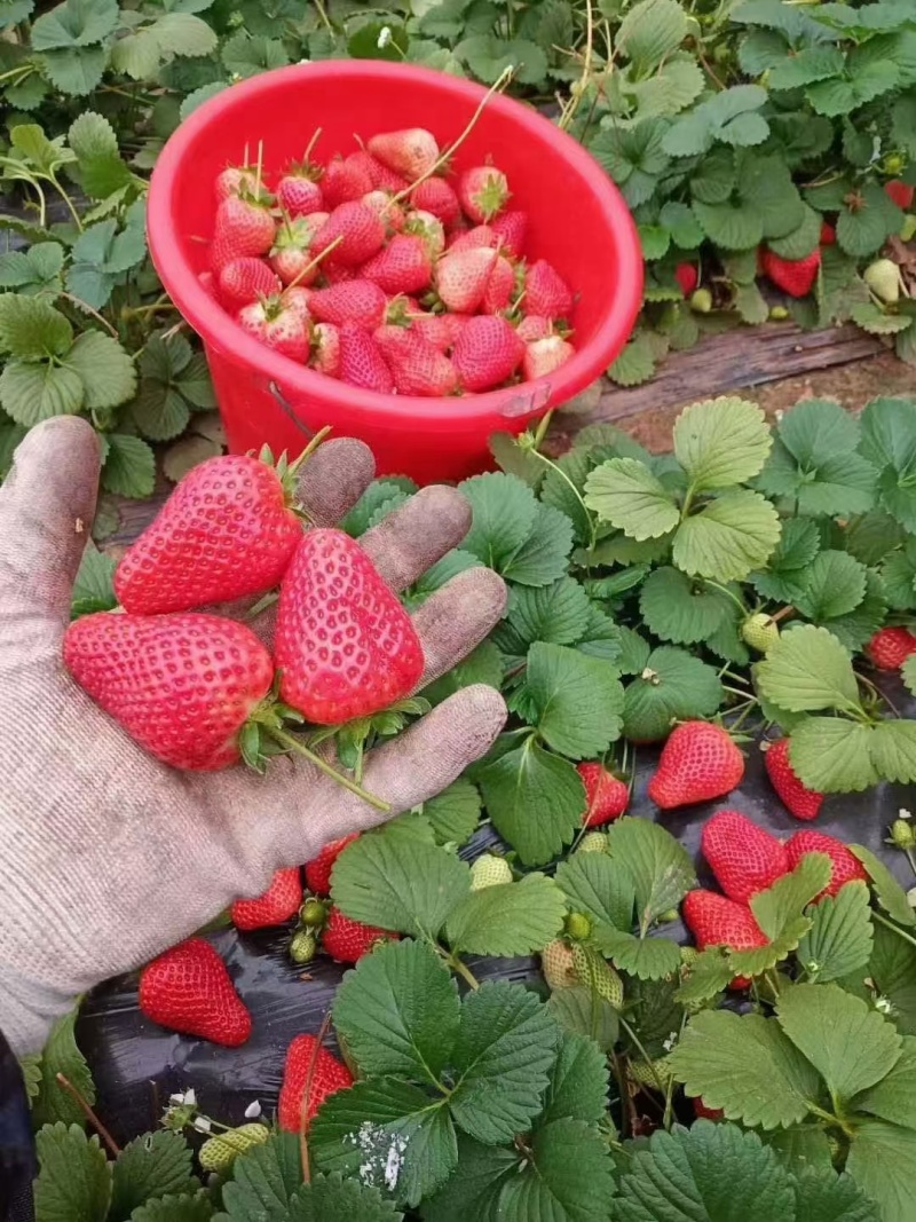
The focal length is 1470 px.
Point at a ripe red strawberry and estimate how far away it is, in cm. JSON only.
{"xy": [171, 682], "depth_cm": 48.3}
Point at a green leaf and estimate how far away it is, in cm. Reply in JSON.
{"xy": [500, 1061], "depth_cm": 47.4}
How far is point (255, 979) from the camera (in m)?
0.585
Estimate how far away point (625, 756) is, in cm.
64.7
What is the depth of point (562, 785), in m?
0.588
